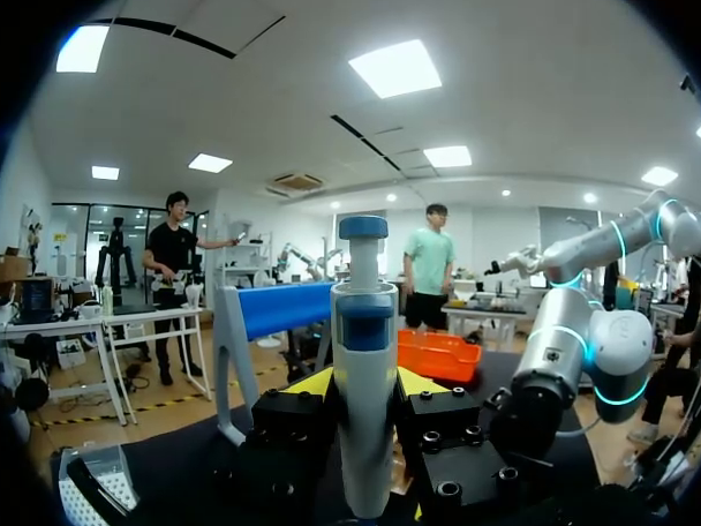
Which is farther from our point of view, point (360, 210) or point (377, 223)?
point (360, 210)

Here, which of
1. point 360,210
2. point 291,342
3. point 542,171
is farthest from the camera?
point 360,210

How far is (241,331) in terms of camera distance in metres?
0.28

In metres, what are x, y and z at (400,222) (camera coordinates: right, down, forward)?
(1.189, -0.985, 5.720)

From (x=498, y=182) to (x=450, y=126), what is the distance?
178.1 centimetres

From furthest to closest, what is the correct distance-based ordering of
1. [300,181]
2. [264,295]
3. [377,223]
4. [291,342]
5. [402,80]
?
[300,181] > [402,80] > [291,342] > [264,295] > [377,223]

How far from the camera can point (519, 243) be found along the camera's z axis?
4278 millimetres

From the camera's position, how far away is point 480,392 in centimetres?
47.9

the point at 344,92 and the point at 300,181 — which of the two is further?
the point at 300,181

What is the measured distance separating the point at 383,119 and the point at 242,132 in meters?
1.66

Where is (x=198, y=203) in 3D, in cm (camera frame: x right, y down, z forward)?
(-359.3, -145.2, 488.9)

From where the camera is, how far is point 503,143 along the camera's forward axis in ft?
7.72

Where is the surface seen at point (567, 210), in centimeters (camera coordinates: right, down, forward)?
(470.0, -126.2, 368.7)

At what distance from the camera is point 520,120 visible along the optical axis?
5.865 ft

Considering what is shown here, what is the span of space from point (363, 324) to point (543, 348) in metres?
0.27

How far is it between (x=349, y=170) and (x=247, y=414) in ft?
12.72

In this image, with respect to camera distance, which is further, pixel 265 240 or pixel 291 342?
pixel 265 240

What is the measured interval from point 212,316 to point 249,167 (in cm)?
254.2

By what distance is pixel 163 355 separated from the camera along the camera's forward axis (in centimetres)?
153.4

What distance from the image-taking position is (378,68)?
145.8cm

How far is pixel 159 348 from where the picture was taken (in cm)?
151.6

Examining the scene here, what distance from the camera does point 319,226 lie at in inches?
253.45

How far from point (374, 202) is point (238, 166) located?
2.96m
